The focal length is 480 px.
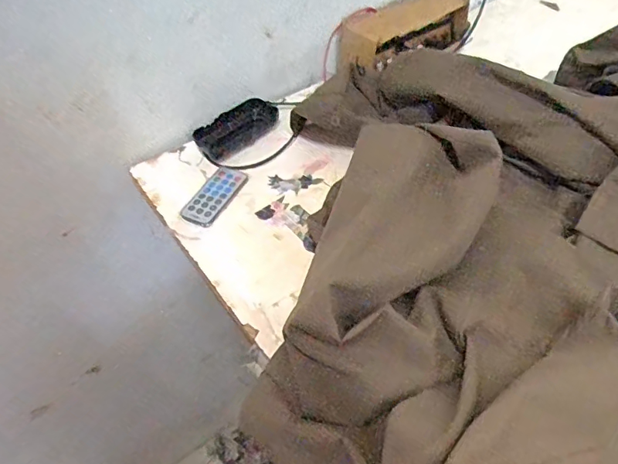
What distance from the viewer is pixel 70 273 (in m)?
0.630

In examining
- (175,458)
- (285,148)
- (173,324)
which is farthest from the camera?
(175,458)

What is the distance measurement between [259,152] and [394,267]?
0.974ft

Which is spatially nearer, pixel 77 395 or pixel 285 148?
pixel 285 148

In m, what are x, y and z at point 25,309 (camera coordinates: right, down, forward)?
(-0.360, 0.099, 0.619)

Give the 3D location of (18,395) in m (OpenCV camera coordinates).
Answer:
(-0.418, 0.236, 0.703)

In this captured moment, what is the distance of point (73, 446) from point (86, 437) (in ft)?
0.077

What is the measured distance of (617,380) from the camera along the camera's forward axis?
0.290 meters

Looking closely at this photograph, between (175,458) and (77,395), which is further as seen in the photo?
(175,458)

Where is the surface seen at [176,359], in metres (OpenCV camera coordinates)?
(-0.249, 0.239, 0.912)

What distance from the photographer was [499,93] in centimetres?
48.3

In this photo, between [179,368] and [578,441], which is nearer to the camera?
[578,441]

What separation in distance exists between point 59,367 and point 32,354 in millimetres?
58

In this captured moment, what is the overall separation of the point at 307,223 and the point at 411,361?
0.678 feet

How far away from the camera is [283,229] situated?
19.72 inches

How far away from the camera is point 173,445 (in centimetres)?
102.3

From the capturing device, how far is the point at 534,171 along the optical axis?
48.2 cm

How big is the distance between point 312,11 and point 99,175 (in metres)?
0.330

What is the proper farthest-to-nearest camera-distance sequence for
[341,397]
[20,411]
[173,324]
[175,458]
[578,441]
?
[175,458] > [173,324] > [20,411] > [341,397] > [578,441]

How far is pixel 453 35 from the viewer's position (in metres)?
0.687

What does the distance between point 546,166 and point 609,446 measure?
0.279 m

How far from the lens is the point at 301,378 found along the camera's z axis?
13.62 inches

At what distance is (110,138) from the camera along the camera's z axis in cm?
54.1
